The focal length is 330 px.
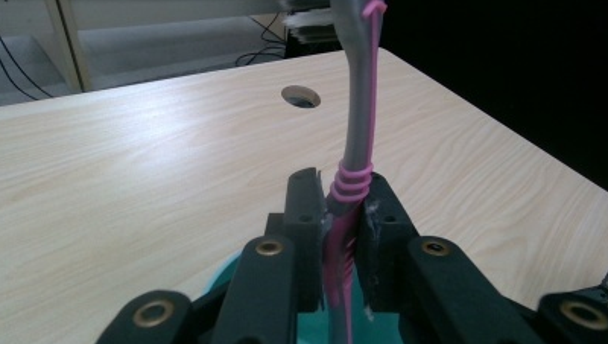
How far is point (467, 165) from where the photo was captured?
385 millimetres

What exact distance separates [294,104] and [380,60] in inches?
9.14

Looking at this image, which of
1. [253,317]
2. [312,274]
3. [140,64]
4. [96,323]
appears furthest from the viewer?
[140,64]

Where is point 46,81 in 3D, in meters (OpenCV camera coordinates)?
(-1.030, -0.362, 1.307)

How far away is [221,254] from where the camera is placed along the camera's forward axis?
234 millimetres

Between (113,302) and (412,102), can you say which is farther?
(412,102)

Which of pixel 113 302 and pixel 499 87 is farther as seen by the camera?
pixel 499 87

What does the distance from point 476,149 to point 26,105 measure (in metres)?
0.484

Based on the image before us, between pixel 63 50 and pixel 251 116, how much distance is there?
1.244m

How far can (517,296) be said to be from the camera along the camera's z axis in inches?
10.51

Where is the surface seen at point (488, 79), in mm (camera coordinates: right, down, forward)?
(426, -212, 760)

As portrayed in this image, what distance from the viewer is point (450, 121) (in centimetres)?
45.5

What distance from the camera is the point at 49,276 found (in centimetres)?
19.8

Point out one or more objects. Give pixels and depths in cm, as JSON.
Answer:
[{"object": "toothbrush", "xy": [357, 136], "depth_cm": 8.2}]

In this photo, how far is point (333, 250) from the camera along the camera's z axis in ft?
0.306

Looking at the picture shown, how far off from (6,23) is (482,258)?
1.450 m

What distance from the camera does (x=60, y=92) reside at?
50.69 inches

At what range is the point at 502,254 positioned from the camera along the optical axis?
29.6 centimetres
